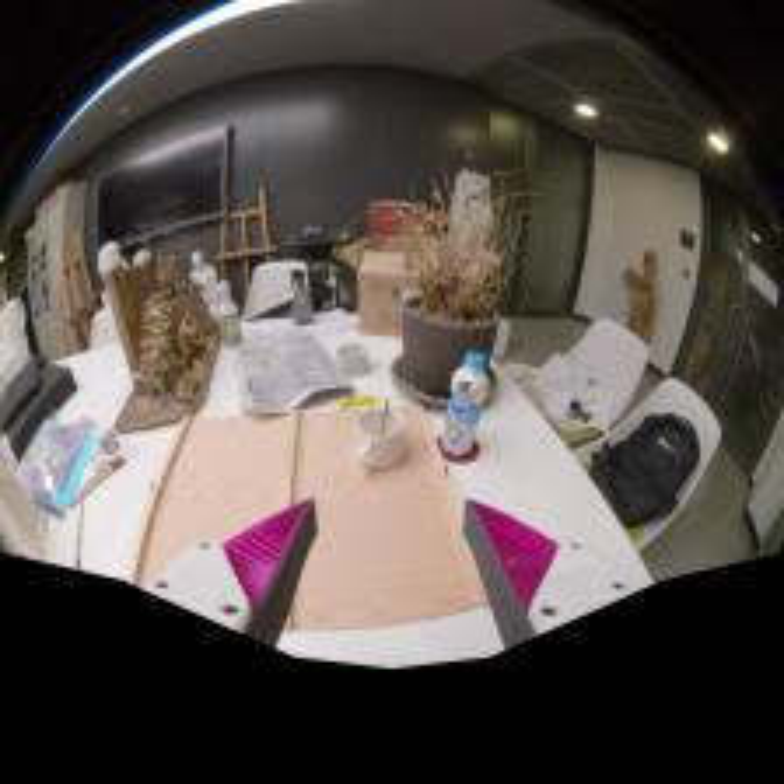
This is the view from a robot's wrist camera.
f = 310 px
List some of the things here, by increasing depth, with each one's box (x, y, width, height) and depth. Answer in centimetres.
wooden board: [136, 406, 350, 224]; 40.8 cm
plastic water bottle: [441, 350, 49, 108]; 48.8 cm
white mug: [357, 410, 49, 59]; 50.9 cm
bronze sculpture: [105, 259, 115, 175]; 65.6 cm
newspaper: [238, 332, 116, 81]; 79.1 cm
cardboard box: [357, 252, 56, 84]; 90.4 cm
white chair: [564, 318, 87, 106]; 117.5 cm
white chair: [242, 259, 66, 63]; 176.9 cm
wooden easel: [217, 189, 59, 105]; 213.5 cm

